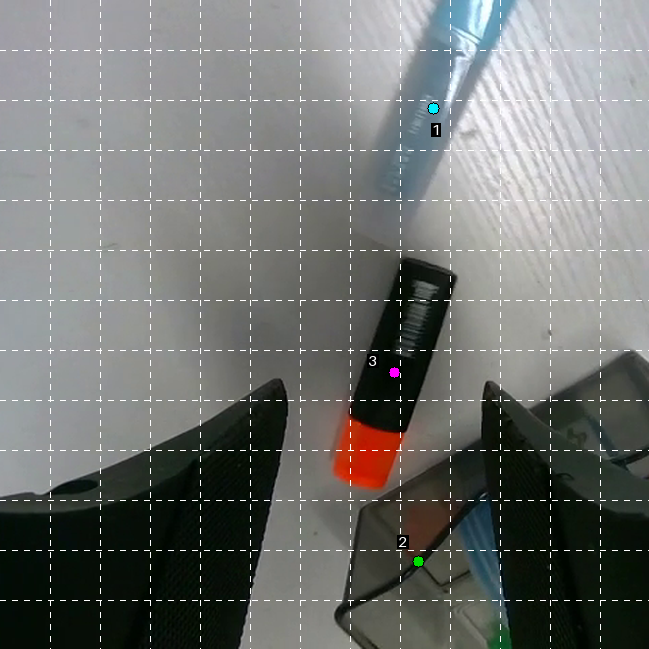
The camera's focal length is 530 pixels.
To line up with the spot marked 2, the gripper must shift right.
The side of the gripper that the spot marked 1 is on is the right.
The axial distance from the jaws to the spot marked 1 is 9.4cm.
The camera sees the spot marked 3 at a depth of 22.0cm.
